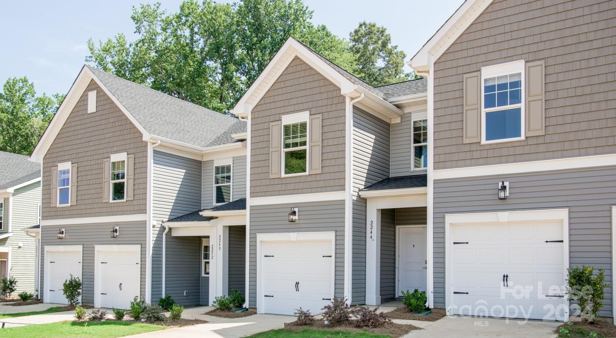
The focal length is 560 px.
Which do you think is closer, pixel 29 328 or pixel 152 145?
pixel 29 328

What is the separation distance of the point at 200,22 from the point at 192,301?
26238mm

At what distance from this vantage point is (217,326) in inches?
544

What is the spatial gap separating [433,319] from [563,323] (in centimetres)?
257

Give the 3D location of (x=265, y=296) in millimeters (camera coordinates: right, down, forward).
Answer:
(-1194, 3615, 15883)

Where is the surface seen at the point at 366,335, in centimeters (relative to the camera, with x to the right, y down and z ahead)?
(111, 314, 1058)

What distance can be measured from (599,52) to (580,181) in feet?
8.75

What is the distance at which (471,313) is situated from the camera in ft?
41.0

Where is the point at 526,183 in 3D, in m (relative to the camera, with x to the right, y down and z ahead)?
(4.66, 0.31, 11.98)

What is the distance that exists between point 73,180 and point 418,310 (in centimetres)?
1429

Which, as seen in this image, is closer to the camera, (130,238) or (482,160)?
(482,160)

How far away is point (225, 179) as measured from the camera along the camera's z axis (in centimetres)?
2023

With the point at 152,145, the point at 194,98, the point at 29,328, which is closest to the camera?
the point at 29,328

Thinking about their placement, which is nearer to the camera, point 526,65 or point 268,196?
point 526,65

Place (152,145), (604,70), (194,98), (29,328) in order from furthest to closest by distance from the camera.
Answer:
(194,98), (152,145), (29,328), (604,70)

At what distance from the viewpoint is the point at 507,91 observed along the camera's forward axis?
12.4 meters

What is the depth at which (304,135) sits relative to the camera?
51.2 ft

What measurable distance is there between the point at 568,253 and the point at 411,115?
635 cm

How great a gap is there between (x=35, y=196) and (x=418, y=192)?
2198 centimetres

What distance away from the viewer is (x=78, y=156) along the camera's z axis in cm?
2098

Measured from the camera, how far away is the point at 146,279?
1841 cm

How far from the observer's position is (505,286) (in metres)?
12.2

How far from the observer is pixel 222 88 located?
40.7m
